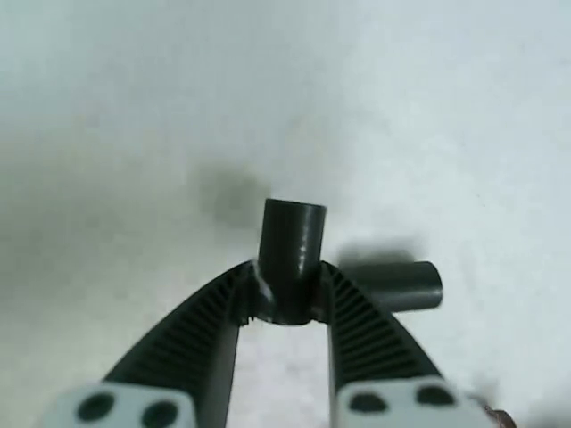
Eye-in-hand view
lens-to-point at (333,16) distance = 14 centimeters
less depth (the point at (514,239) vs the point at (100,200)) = The point at (100,200)
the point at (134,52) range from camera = 13 centimeters
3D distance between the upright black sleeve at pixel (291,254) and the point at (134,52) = 8 centimeters
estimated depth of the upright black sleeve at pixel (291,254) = 12 centimeters
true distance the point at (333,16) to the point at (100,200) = 10 centimeters
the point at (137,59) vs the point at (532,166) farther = The point at (532,166)
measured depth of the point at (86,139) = 13 centimeters
